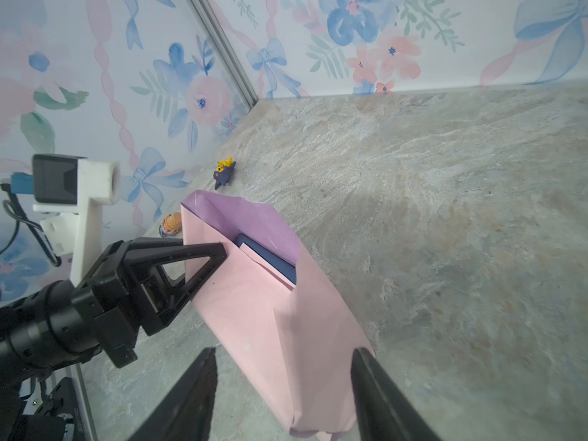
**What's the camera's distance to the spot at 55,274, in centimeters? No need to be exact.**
Roughly 54 cm from the viewpoint.

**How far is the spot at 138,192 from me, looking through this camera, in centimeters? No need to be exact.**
The camera is 62 cm from the spot at 138,192.

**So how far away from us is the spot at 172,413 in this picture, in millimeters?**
66 mm from the camera.

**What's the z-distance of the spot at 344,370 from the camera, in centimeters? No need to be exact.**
18 cm from the camera.

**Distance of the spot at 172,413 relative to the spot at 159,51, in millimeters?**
It comes to 736 mm.

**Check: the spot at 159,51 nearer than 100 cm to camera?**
yes

